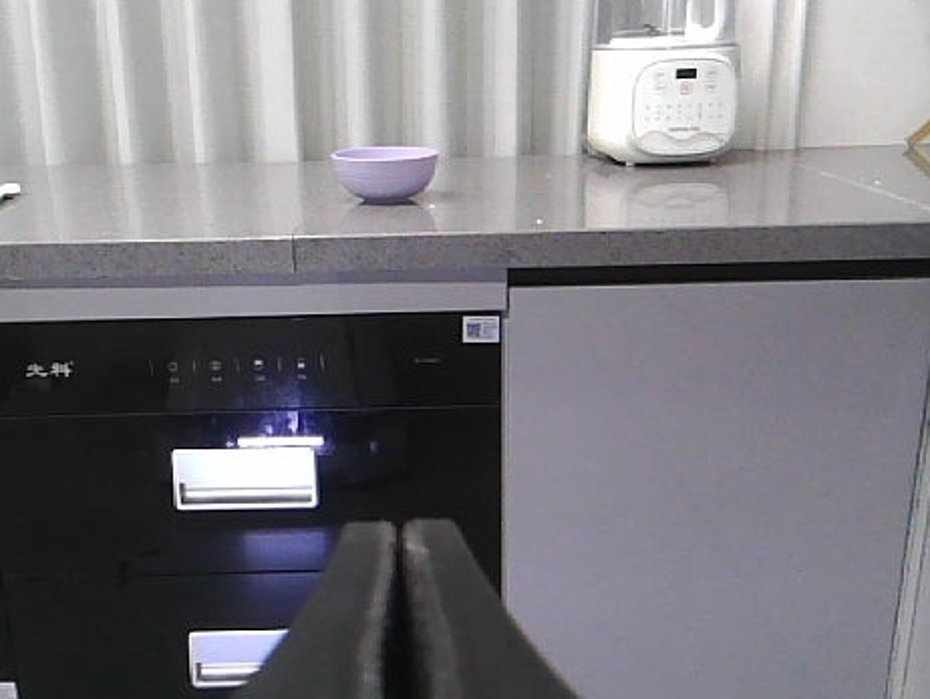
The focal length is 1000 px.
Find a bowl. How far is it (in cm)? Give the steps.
Location: (383, 174)
Endpoints: (337, 175), (431, 175)
Apparent span = 431 - 337 = 94 px
Physical span ≈ 11.8 cm
Distance from the camera = focal length × physical span / apparent span = 1000 × 11.8 / 94 = 125.5 cm
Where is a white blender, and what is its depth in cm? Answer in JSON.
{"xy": [665, 49], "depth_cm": 141.3}
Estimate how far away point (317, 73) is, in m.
1.638
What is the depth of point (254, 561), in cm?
118.5
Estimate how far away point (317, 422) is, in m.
1.129
